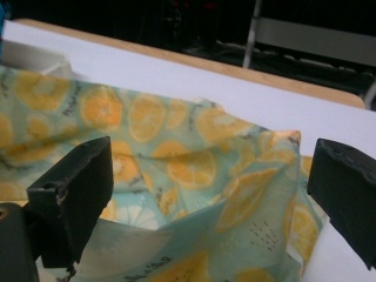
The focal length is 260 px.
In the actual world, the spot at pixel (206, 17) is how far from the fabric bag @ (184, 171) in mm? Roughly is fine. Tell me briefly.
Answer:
About 1869 millimetres.
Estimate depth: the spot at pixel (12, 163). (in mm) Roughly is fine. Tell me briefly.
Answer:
233 millimetres from the camera.
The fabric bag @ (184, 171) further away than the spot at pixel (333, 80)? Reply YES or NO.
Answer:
NO
